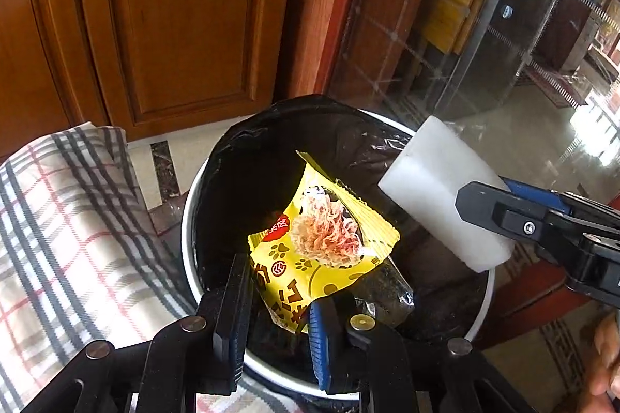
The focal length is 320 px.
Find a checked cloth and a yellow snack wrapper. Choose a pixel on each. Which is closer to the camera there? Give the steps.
Checked cloth: at (63, 253), depth ≈ 16.2 cm
Yellow snack wrapper: at (327, 239), depth ≈ 10.8 cm
Comparison: 10.8 < 16.2
Answer: yellow snack wrapper
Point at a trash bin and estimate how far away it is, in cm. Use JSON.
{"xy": [244, 185], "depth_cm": 20.0}
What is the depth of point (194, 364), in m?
0.07
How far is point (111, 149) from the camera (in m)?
0.28
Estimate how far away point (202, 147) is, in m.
0.89
